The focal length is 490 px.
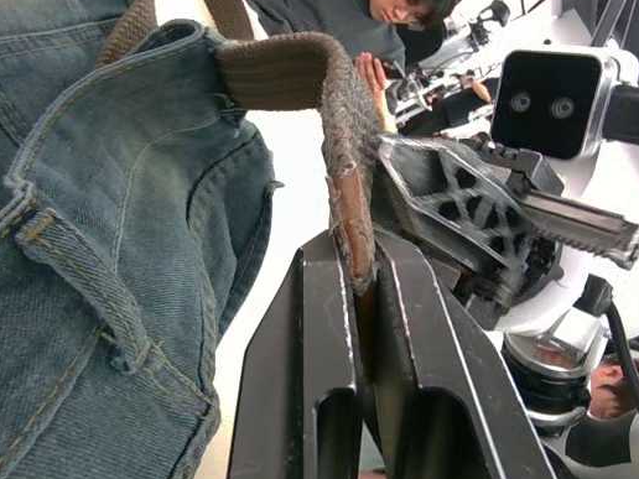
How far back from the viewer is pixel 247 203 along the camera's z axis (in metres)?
0.259

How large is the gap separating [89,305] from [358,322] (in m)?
0.110

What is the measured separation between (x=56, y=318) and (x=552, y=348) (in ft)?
0.794

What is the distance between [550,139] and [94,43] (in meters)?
0.207

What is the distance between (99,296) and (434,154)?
10.6 cm

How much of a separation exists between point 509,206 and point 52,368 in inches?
5.55

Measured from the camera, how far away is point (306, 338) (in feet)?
0.213

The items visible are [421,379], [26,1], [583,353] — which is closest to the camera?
[421,379]

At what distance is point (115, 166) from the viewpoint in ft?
0.591

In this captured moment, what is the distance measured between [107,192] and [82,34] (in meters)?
0.099

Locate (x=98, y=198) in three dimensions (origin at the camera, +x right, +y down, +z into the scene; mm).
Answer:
(-77, -14, 169)

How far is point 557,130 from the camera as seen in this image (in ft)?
0.582

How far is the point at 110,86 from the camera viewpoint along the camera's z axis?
0.170m

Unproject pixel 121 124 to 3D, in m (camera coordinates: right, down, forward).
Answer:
(-0.074, -0.043, 0.181)

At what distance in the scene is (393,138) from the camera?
108mm

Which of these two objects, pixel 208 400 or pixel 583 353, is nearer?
pixel 208 400

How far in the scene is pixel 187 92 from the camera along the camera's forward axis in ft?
0.612

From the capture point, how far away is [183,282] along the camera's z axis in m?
0.196

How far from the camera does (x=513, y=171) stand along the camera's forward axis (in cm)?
16.1

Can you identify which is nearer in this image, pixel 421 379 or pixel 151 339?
pixel 421 379

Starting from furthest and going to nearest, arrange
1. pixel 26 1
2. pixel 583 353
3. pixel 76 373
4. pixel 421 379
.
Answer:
pixel 583 353 → pixel 26 1 → pixel 76 373 → pixel 421 379

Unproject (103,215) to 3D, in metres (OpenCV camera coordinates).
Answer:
(-0.075, -0.008, 0.169)

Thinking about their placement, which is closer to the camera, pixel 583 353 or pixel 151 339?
pixel 151 339
